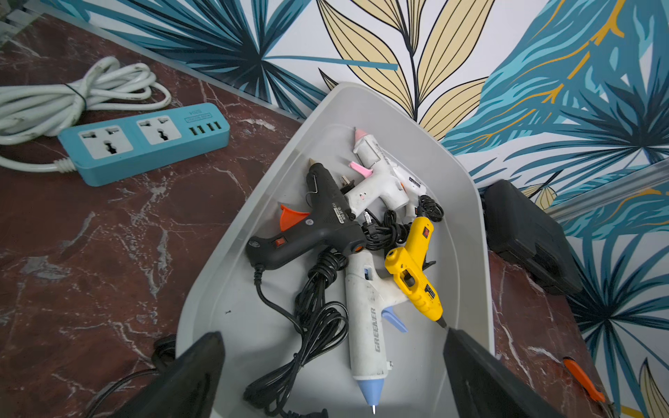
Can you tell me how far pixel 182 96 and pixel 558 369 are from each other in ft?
2.726

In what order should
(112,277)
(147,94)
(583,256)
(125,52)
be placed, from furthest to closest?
(583,256), (125,52), (147,94), (112,277)

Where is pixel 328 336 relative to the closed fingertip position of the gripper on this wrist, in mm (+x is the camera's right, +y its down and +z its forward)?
(-6, 76, 152)

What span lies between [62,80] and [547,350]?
35.22 inches

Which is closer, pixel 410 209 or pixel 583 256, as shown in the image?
pixel 410 209

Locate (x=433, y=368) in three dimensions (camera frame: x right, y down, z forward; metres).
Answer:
(0.134, 0.204, 0.317)

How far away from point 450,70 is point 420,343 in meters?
0.409

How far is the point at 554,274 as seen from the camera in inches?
21.30

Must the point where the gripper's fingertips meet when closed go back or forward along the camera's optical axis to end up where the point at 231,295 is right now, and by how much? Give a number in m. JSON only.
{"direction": "forward", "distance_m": 0.159}

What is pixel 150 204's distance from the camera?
0.263 m

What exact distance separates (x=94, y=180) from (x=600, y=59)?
2.344 feet

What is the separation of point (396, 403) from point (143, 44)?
1.970 feet

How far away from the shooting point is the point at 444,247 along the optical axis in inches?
16.99

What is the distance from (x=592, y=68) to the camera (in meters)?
0.387

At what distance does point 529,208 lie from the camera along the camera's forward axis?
0.586m

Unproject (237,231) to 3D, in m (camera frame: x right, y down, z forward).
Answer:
(-0.084, 0.019, 0.204)

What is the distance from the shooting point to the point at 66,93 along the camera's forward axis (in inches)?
9.71

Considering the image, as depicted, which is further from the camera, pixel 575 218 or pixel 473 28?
pixel 575 218

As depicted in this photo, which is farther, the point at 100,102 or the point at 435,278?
the point at 435,278

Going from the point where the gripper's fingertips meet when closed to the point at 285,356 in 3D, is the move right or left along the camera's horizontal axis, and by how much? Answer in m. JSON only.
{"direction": "left", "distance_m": 0.053}

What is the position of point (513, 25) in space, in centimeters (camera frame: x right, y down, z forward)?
(26.1, -24.8, 34.0)

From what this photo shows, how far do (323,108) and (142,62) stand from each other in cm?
26.7

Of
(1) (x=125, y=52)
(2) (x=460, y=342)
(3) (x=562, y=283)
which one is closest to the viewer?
(2) (x=460, y=342)

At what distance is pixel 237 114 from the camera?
1.225 feet

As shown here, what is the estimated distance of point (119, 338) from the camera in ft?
0.682

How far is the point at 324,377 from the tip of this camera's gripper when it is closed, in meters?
0.212

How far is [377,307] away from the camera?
11.38 inches
